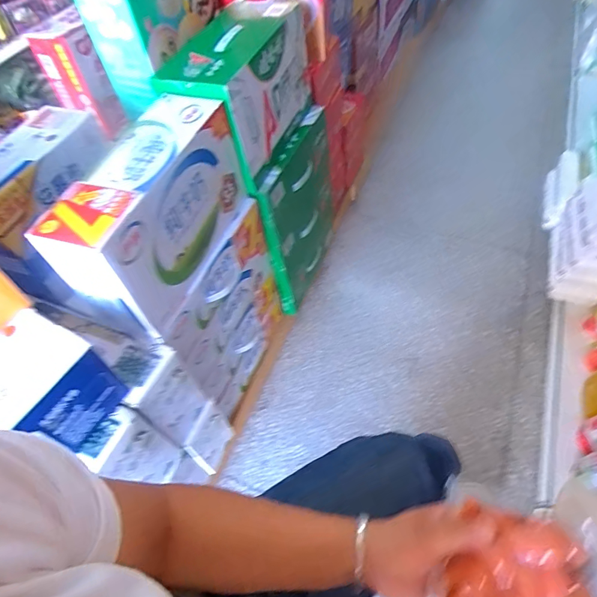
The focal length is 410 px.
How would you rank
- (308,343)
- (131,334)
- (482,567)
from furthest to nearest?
(308,343) > (131,334) > (482,567)

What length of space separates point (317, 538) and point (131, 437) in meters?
0.379

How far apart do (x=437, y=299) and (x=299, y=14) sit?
849 mm

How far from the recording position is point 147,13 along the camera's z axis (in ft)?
2.458

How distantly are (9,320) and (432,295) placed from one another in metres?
1.105

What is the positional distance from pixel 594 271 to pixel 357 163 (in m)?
0.838

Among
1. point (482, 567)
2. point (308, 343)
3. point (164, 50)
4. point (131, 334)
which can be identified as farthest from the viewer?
point (308, 343)

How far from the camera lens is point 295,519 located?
0.353 meters

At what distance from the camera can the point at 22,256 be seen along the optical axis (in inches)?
26.29

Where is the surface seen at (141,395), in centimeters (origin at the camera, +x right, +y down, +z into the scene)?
(-24.0, 14.8, 62.0)

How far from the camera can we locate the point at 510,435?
3.388 feet

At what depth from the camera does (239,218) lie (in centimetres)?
81.0

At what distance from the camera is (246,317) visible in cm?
94.5

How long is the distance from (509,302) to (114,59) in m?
1.203

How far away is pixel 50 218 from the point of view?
54.4 centimetres

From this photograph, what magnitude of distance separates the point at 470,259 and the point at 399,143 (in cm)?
74.6

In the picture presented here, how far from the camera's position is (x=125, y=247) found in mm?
543

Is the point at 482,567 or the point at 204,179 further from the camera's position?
the point at 204,179

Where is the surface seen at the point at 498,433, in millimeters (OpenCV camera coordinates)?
(516, 349, 1041)

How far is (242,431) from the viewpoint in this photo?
1.078 metres

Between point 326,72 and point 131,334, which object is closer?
point 131,334

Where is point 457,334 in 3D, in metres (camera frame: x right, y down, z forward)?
(0.470, 0.107, 1.199)

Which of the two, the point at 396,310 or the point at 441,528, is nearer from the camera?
the point at 441,528
